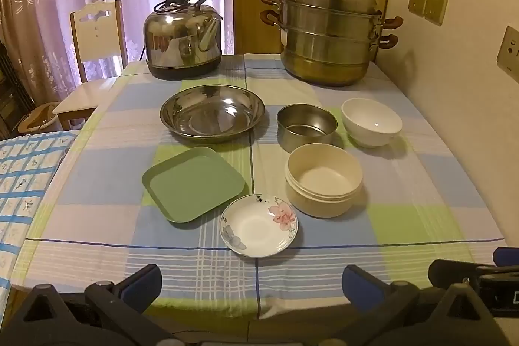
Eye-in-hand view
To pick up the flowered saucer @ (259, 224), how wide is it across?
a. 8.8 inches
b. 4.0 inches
b
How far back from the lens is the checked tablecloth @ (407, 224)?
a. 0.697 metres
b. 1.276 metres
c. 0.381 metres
c
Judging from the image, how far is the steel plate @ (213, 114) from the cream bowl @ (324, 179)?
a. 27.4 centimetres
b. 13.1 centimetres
a
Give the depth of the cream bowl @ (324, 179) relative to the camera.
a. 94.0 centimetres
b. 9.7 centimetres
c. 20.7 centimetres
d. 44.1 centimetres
d
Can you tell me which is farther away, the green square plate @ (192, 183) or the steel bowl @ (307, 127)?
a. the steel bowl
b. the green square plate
a
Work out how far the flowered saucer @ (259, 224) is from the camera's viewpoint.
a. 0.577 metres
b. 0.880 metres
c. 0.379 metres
c
